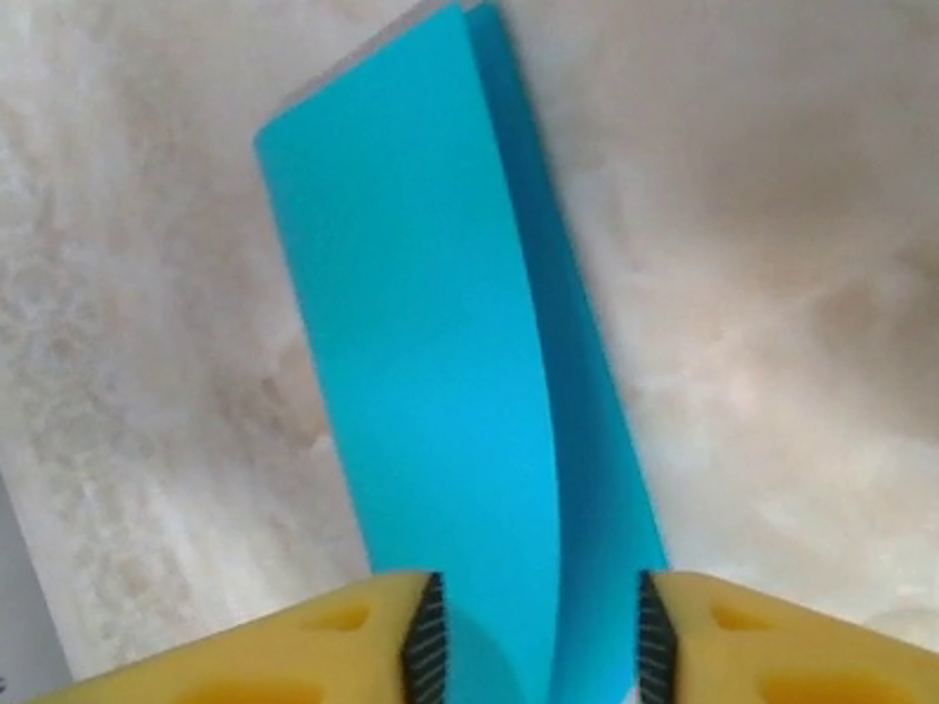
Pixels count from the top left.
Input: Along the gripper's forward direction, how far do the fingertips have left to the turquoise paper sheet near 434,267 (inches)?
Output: 2.9 in
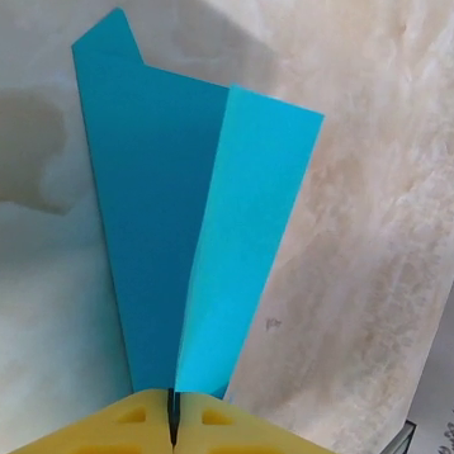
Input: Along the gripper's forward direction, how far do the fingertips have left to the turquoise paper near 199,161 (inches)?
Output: 1.1 in
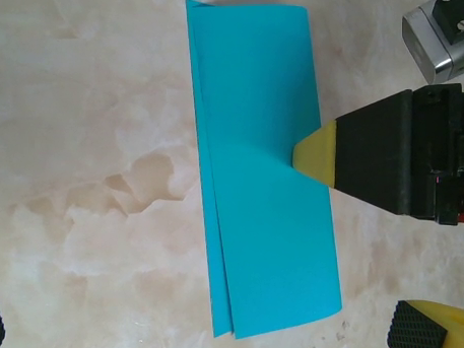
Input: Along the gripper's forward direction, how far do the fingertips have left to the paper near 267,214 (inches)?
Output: 5.7 in
